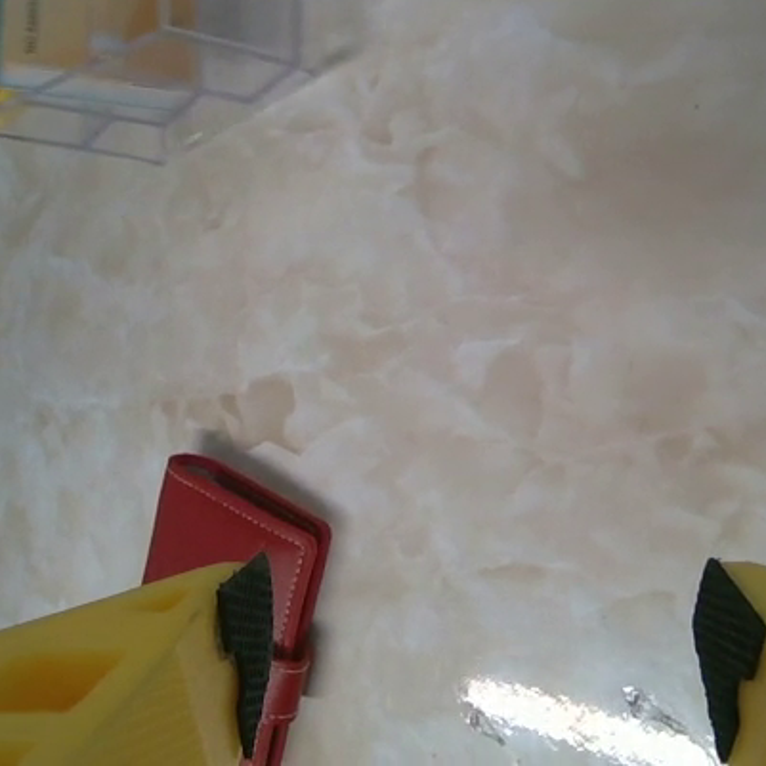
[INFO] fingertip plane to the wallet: 13 cm
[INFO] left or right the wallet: left
